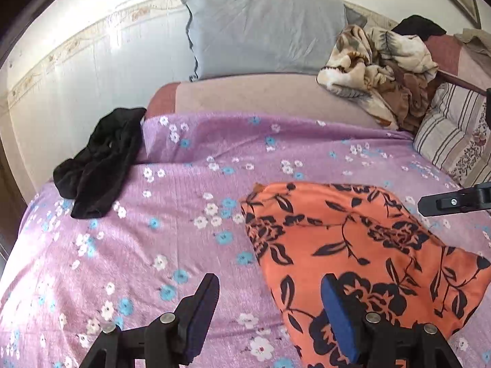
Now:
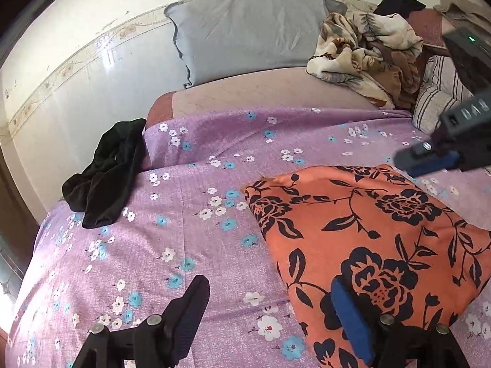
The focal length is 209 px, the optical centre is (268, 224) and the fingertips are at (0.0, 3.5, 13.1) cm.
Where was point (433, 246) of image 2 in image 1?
[418, 279]
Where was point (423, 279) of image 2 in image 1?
[411, 305]
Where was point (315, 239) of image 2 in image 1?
[305, 264]
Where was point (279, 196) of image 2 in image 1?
[273, 216]
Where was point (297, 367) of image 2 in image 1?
out of view
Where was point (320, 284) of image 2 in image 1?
[309, 309]
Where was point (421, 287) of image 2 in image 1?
[408, 313]
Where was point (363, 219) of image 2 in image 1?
[354, 246]
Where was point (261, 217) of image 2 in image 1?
[255, 241]
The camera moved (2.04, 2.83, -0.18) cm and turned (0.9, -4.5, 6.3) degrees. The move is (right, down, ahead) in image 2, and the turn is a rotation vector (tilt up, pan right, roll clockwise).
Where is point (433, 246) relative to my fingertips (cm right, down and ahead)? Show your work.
Match in image 1: (418, 279)
Lens distortion: too large to triangulate
Depth by eye ≈ 15.1 cm
Right of the camera ≈ 15.6 cm
Down from the camera ≈ 2.1 cm
From the fingertips = (right, down, depth) - fingertips = (15.6, 2.1, 15.1) - (0.0, 3.5, 13.1) = (15.6, -1.4, 2.0) cm
Between the fingers? no
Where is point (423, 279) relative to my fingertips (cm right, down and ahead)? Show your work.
Match in image 1: (411, 305)
Lens distortion: too large to triangulate
Depth by eye ≈ 12.5 cm
Right of the camera ≈ 12.1 cm
Down from the camera ≈ 4.3 cm
From the fingertips = (right, down, depth) - fingertips = (12.1, 4.3, 12.5) - (0.0, 3.5, 13.1) = (12.1, 0.8, -0.6) cm
Between the fingers? no
